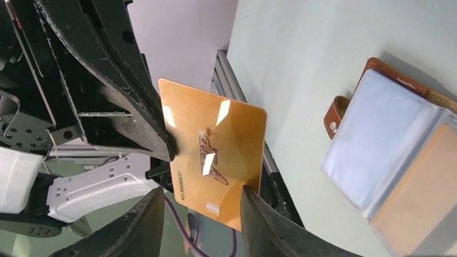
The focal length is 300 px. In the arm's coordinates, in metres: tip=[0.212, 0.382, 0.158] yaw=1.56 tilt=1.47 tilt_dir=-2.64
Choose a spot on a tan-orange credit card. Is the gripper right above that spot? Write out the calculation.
Tan-orange credit card: pixel (215, 124)
Where the gripper would land: (427, 195)
Error right in the image ~ 0.022 m, ignoring height (the point only appears left of the landing spot because of the viewpoint)
Error up in the image ~ 0.029 m
Image right, in the arm's axes = (cos(yaw), sin(yaw)) = (cos(1.56), sin(1.56)) = (0.011, 1.000)
Image up, in the arm's axes = (-sin(yaw), cos(yaw)) = (-1.000, 0.011)
Move = error right * image right + error up * image up = 0.022 * (0.011, 1.000) + 0.029 * (-1.000, 0.011) = (-0.029, 0.022) m
Goal = tip + move = (0.212, 0.382) + (-0.029, 0.022) = (0.183, 0.404) m
Length of the move = sqrt((-0.029)**2 + 0.022**2) = 0.036 m
Lined up (within 0.02 m)? 0.036 >= 0.02, so no
